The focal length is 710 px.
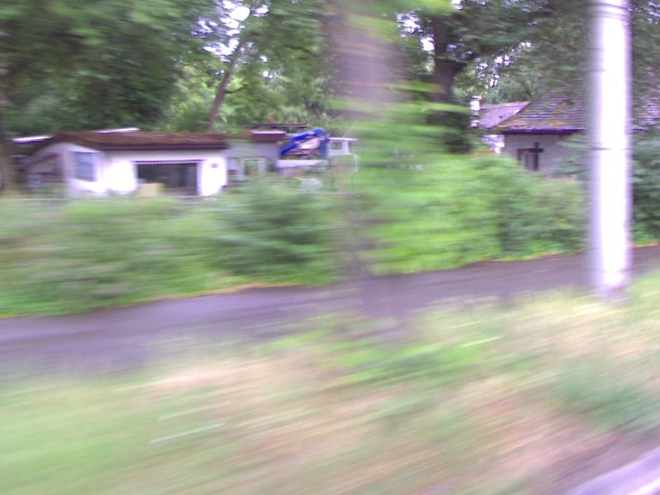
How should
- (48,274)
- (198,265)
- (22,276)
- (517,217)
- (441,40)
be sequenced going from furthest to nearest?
(441,40)
(517,217)
(198,265)
(22,276)
(48,274)

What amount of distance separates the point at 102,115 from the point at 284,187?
17131mm

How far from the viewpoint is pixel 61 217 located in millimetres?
7623

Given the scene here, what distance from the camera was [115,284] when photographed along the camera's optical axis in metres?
6.84

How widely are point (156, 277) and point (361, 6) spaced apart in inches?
175

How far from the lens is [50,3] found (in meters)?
13.8

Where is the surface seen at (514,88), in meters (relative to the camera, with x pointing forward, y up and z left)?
(61.51, 13.69, -16.54)

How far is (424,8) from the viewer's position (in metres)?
3.75

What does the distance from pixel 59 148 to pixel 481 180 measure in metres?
15.2

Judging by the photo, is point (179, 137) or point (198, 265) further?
point (179, 137)

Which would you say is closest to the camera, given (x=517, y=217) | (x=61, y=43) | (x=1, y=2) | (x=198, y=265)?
(x=198, y=265)

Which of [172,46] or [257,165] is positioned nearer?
[172,46]

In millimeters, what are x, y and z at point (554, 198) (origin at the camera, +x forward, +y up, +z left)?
(10702, 716, -3456)

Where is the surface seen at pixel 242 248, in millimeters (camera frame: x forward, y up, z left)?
(7885, -2, 946)

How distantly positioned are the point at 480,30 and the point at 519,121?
40.6 ft

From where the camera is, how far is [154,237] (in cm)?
813

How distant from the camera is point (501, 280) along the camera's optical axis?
844 centimetres

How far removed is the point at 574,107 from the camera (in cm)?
2775

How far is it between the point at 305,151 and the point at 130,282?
30139mm

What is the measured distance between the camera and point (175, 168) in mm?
22161

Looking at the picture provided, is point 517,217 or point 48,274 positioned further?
point 517,217

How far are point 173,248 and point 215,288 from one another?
628 mm

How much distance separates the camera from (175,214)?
8.26 metres
